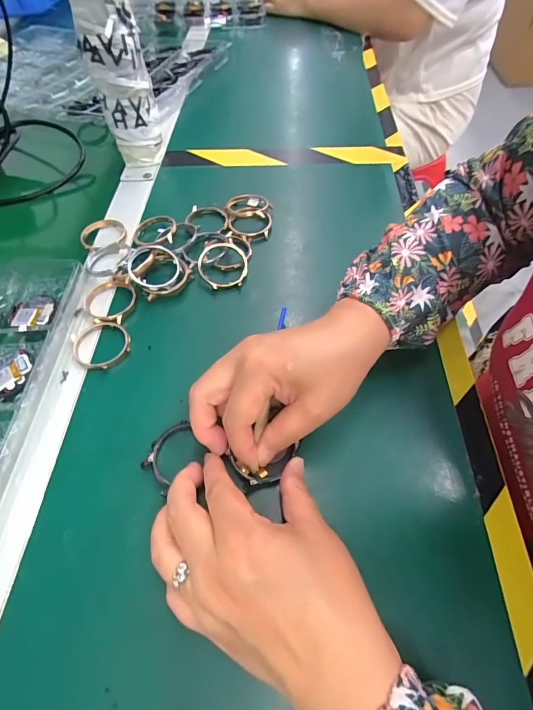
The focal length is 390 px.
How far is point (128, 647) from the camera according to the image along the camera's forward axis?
0.215 m

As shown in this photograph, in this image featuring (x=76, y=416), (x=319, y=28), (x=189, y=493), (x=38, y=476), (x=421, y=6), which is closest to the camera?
(x=189, y=493)

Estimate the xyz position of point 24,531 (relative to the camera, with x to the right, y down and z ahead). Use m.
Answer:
(-0.153, 0.111, 0.246)

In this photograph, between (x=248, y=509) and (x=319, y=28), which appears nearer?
(x=248, y=509)

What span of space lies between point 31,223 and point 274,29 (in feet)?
2.173

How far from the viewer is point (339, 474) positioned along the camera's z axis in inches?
11.27

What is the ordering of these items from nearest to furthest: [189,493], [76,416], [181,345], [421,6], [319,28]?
[189,493]
[76,416]
[181,345]
[421,6]
[319,28]

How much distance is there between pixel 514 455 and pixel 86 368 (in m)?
0.314

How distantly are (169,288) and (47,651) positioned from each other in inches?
10.26

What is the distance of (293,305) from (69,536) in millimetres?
240

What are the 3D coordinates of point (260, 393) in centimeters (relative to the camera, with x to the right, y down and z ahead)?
(-0.4, 2.3, 22.8)

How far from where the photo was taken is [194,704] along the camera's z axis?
0.657ft

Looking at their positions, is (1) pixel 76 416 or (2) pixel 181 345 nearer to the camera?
(1) pixel 76 416

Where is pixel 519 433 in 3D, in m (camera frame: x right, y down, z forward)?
(0.157, 0.048, 0.240)

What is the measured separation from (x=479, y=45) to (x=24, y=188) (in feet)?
3.371

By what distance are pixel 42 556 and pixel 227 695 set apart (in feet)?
0.439

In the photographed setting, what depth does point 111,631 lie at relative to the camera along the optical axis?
219mm

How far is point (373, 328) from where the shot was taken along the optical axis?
0.247 meters

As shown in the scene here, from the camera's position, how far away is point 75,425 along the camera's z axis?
0.288 m

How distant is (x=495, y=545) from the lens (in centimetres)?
23.9

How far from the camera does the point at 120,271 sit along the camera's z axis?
0.357 meters

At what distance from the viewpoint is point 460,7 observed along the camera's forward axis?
701 millimetres
